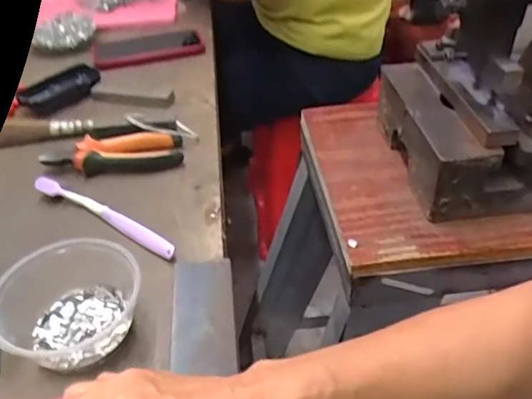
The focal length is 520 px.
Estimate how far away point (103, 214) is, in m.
0.504
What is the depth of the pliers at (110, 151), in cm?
57.9
